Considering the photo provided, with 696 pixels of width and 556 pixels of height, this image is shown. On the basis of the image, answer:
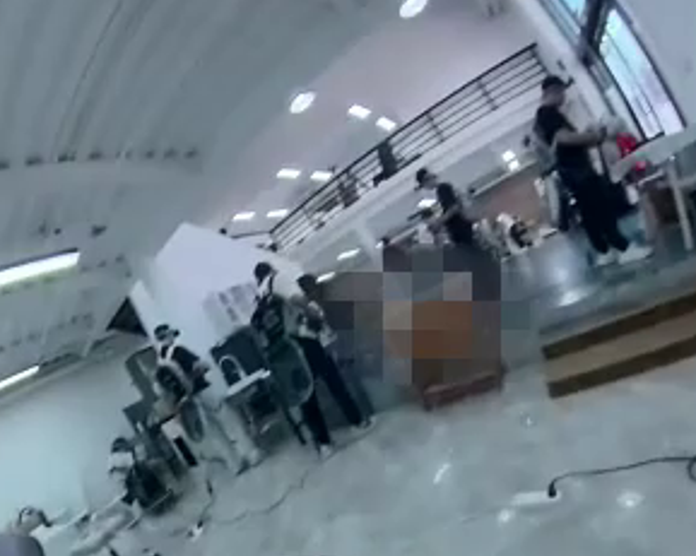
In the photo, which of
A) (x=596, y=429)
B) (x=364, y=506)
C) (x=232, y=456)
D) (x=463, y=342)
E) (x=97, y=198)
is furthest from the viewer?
(x=232, y=456)

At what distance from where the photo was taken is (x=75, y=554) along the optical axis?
1551mm

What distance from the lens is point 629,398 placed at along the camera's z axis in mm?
1408

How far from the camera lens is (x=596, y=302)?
2.252 m

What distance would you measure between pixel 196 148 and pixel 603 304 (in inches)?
133.25

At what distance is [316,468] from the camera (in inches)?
93.22

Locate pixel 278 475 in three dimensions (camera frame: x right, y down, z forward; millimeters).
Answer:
(-550, 1542, 2538)

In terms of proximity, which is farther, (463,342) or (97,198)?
(97,198)

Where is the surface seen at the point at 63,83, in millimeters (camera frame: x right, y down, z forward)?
(-1553, -1224, 1735)

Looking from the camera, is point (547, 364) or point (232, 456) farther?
point (232, 456)

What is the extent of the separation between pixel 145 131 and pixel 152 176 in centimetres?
40.5

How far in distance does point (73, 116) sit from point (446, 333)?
2.764 meters

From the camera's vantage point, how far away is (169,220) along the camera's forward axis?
3782 millimetres

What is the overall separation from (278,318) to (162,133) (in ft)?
5.741

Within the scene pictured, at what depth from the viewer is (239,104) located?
297.4 cm

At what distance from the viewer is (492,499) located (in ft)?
3.999

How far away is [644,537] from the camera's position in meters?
0.700

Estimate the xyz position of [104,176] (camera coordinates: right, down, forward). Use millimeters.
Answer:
(-1781, -852, 2474)

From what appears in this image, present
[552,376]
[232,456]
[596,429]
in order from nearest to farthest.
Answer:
[596,429] → [552,376] → [232,456]

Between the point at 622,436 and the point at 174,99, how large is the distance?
328.2cm

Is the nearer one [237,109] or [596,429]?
[596,429]

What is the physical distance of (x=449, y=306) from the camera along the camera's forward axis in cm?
229.2

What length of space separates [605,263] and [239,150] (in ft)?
10.609
